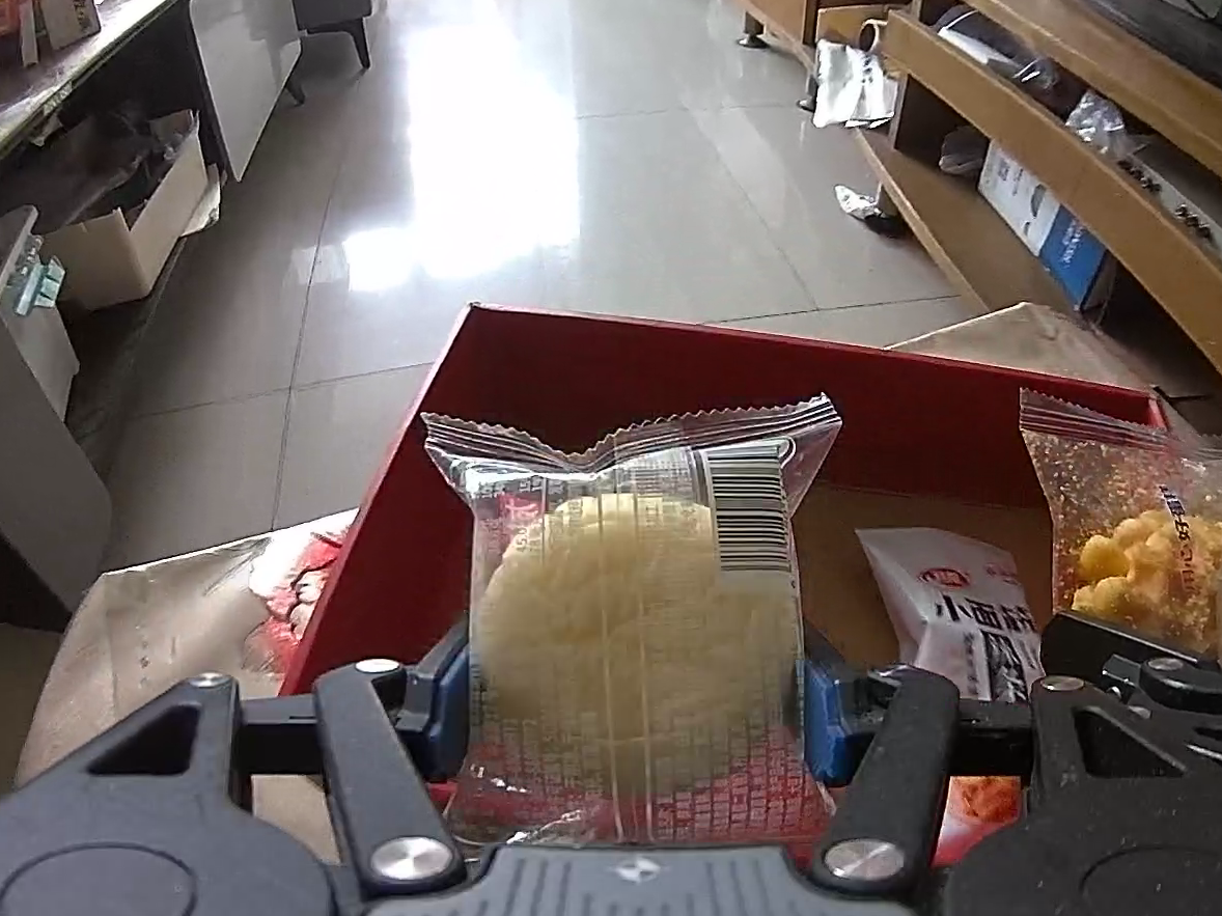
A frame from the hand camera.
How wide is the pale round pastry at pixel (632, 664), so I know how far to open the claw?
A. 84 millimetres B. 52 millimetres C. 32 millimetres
B. 52 millimetres
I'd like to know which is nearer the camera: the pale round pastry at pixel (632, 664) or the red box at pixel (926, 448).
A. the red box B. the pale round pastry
B. the pale round pastry
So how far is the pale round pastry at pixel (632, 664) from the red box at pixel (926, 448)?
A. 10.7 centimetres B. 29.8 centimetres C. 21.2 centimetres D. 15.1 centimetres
C. 21.2 centimetres
